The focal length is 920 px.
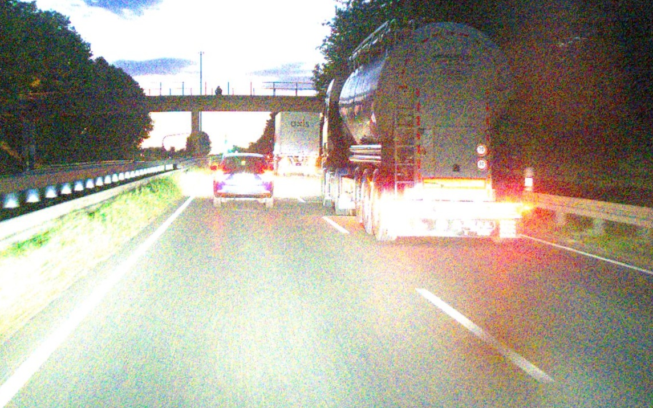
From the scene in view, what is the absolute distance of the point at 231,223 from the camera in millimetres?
19254

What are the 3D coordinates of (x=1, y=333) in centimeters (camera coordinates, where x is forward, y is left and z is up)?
(730, 260, -100)

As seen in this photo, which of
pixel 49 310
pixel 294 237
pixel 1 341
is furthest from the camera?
pixel 294 237

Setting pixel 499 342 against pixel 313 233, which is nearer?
pixel 499 342

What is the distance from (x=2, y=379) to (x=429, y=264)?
7.61m

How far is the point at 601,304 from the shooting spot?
9.67 m

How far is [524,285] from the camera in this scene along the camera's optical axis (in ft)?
35.9

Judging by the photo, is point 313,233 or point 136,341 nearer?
point 136,341

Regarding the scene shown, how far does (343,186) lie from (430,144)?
7.81 meters

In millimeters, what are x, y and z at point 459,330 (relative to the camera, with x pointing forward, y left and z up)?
(8063, -1137, -1028)

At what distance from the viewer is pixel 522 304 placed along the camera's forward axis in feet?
31.3

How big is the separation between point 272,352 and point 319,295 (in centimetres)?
273

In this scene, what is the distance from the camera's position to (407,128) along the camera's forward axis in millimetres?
16617

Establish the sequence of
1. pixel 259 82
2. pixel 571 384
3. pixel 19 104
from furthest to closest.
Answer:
pixel 259 82 → pixel 19 104 → pixel 571 384

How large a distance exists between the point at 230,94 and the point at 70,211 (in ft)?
195

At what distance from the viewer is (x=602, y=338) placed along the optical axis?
7.85 meters

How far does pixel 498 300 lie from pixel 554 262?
399cm

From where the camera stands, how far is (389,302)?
9476 millimetres

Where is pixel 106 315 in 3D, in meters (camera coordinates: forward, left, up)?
(8.34, 2.00, -0.97)

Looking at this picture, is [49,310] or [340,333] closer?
[340,333]

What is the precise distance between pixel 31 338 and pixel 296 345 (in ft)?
6.90

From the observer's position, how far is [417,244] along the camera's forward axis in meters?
15.5

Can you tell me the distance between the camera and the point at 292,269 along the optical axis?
11.9m
